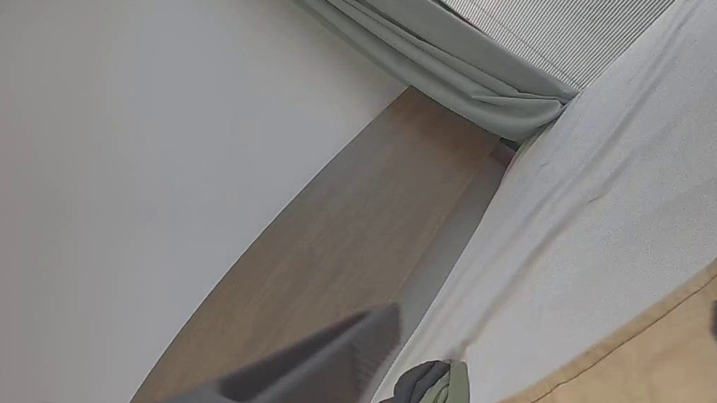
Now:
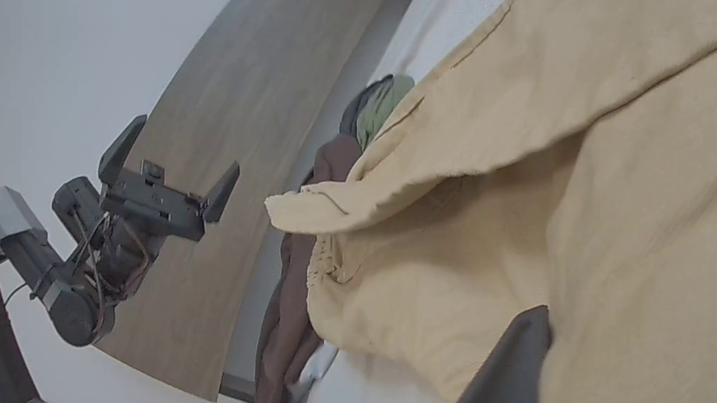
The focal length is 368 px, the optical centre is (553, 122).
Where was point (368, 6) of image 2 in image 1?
[444, 202]
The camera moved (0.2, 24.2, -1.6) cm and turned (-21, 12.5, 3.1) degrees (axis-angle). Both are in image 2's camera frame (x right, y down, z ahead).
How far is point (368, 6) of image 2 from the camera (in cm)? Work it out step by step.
Same point in image 1: (444, 202)
Lens distortion: too large to triangulate
Depth by eye ≈ 106.2 cm
